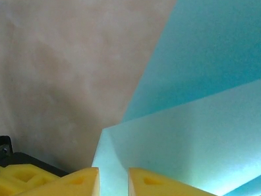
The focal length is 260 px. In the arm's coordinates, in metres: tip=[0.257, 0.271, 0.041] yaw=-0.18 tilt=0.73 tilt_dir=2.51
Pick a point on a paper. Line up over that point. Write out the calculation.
Paper: pixel (231, 93)
Going straight down, the gripper lands at: (149, 157)
Gap right in the image ≈ 0.030 m
Gap up in the image ≈ 0.031 m
Image right, in the arm's axes = (cos(yaw), sin(yaw)) = (cos(-0.18), sin(-0.18)) = (0.984, -0.179)
Image up, in the arm's axes = (-sin(yaw), cos(yaw)) = (0.179, 0.984)
Move = gap right · image right + gap up · image up = 0.030 · (0.984, -0.179) + 0.031 · (0.179, 0.984) = (0.035, 0.025) m
Goal = tip + move = (0.257, 0.271) + (0.035, 0.025) = (0.292, 0.296) m
Length of the move = √(0.035² + 0.025²) = 0.043 m
Lined up already (within 0.02 m)? 0.043 ≥ 0.02, so no
